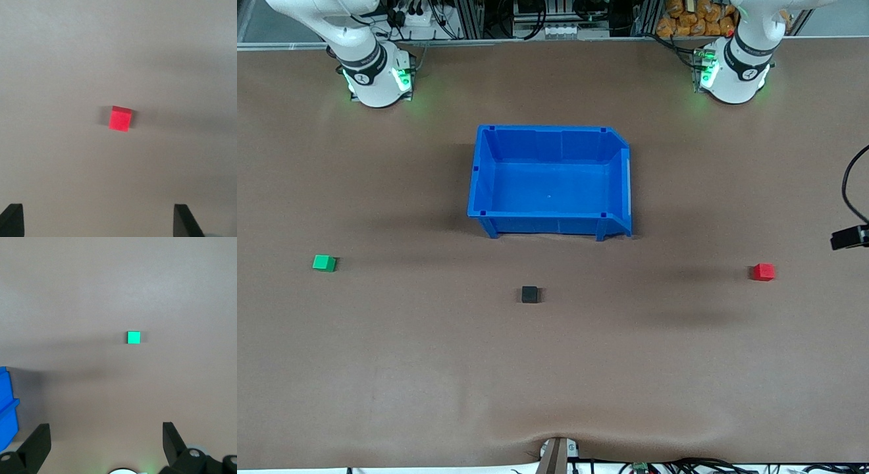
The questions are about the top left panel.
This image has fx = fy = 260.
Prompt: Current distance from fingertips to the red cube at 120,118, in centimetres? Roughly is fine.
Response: 30

